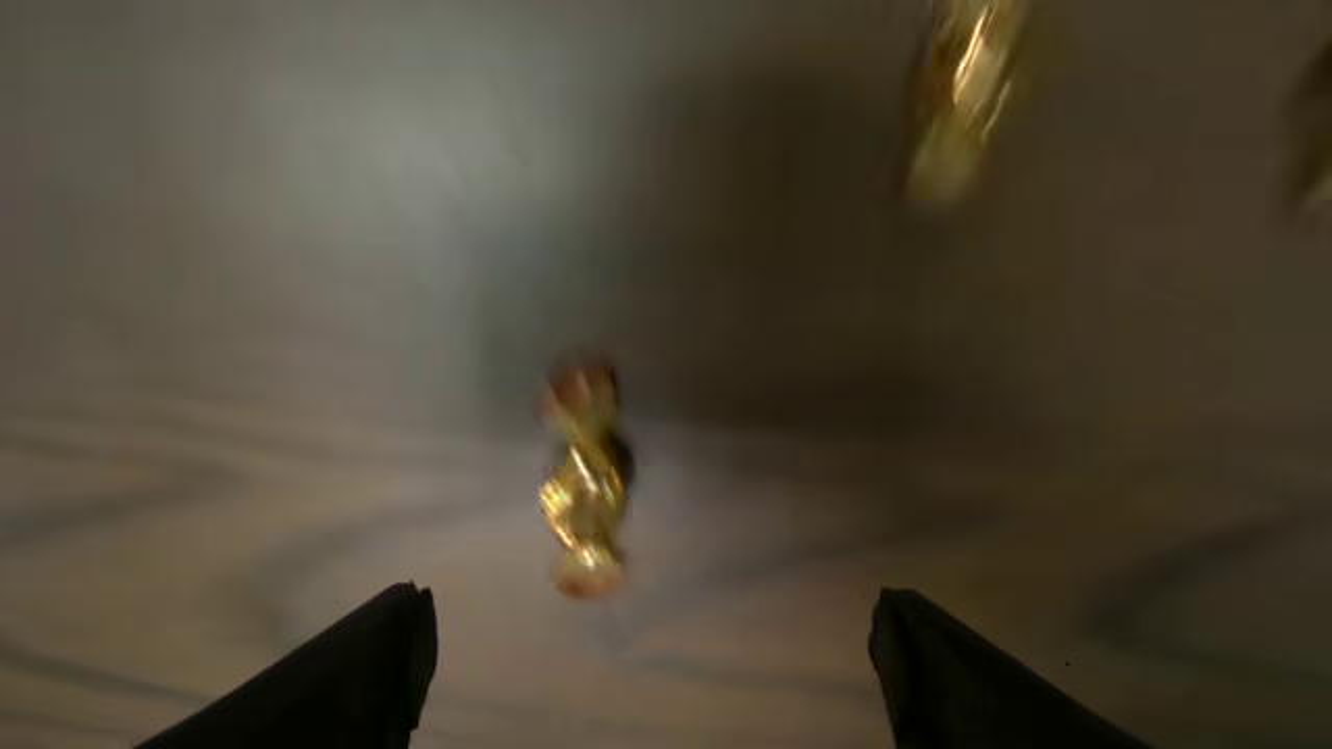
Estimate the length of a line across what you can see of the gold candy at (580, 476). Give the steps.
Real span ≈ 2.0 cm
Edges: (548, 475), (632, 478)
Span in pixels = √((632 − 548)² + (478 − 475)²) = 84 px
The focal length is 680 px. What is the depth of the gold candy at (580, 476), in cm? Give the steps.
Depth = focal length × real span ÷ span in pixels = 680 × 2.0 ÷ 84 = 16.2 cm
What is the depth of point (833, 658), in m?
0.185
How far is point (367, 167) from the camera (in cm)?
14.6
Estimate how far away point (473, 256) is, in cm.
15.2
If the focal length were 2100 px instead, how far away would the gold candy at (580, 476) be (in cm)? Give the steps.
Depth = focal length × real span ÷ span in pixels = 2100 × 2.0 ÷ 84 = 50.0 cm
